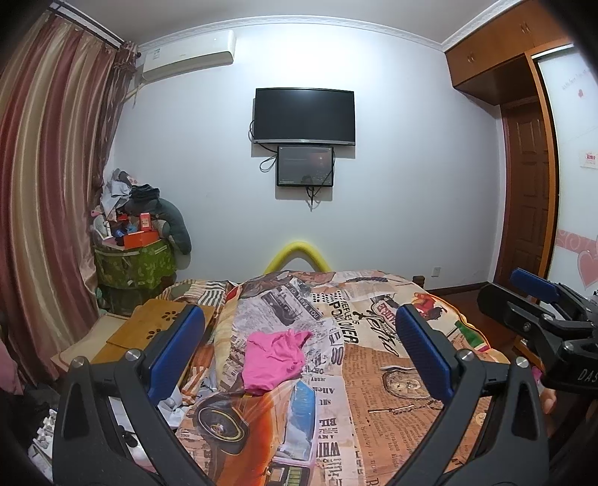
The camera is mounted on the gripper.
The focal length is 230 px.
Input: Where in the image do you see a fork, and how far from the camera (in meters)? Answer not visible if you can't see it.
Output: not visible
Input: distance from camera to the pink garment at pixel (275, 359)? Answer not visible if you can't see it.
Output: 0.55 m
